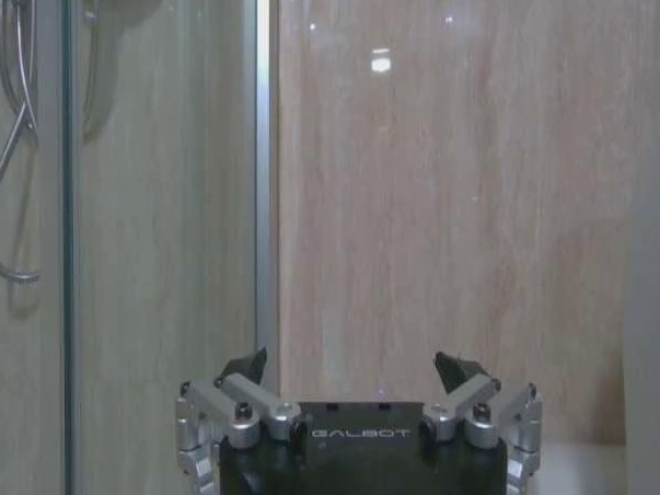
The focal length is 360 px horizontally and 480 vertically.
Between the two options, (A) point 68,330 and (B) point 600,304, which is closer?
(A) point 68,330

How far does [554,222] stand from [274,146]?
42.7 centimetres

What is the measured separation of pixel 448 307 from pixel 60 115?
488mm

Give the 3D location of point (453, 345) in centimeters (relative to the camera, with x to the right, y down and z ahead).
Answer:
(19.1, 11.4, 54.0)

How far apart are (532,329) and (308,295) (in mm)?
346

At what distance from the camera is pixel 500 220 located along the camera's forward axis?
1.715 ft

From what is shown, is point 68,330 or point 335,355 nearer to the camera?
point 68,330

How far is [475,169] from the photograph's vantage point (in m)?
0.52

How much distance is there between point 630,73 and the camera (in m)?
0.49

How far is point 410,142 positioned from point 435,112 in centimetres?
4.9

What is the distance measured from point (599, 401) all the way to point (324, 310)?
42.6 centimetres

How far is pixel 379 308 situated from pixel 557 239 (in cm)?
27.5

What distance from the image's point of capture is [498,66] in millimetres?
514

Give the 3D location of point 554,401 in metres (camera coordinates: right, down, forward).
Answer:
(0.342, 0.176, 0.525)

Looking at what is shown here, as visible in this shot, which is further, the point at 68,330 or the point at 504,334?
the point at 504,334

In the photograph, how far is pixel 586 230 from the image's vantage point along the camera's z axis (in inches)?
19.88

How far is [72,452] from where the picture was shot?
0.23 meters

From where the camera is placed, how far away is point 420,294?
543mm

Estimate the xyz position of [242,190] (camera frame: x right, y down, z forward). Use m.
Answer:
(-0.134, -0.066, 0.547)

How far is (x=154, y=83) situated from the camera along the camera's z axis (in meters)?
0.53

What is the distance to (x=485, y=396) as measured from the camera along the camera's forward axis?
0.15m
